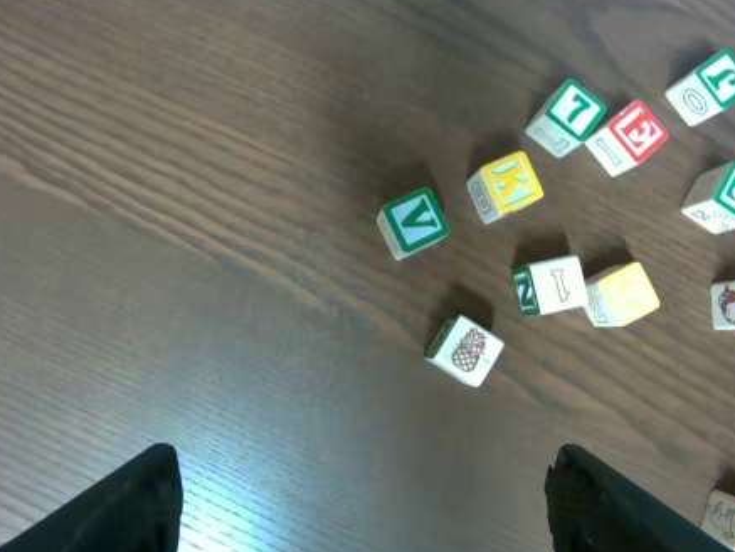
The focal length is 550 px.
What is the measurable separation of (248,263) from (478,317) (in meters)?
0.144

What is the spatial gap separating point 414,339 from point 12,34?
306mm

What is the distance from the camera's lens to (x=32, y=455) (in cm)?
30.2

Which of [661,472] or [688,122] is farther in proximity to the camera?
[688,122]

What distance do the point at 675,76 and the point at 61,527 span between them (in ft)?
1.394

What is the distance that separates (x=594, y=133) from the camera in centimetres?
34.2

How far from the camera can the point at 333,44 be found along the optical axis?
0.347 metres

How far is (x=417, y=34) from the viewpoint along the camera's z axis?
1.161 ft

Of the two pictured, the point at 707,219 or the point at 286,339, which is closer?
the point at 286,339

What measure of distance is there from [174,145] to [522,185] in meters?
0.209

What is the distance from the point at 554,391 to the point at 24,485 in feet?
1.030

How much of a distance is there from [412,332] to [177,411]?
146 mm

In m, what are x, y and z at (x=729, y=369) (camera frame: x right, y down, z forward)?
(0.234, 0.060, 0.352)

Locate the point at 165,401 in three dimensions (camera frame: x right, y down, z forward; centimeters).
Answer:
(-11.7, 7.2, 31.3)

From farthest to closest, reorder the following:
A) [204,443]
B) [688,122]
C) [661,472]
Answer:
1. [688,122]
2. [661,472]
3. [204,443]

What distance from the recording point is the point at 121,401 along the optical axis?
310mm

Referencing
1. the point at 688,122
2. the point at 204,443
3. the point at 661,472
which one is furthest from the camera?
the point at 688,122

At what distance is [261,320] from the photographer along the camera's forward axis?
1.062 feet

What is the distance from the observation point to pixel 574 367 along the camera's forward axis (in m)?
0.341

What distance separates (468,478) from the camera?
1.073ft

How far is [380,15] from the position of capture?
13.89 inches

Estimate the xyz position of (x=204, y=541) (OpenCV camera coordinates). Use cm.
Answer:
(-9.3, 15.1, 30.7)

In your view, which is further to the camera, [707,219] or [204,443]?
[707,219]
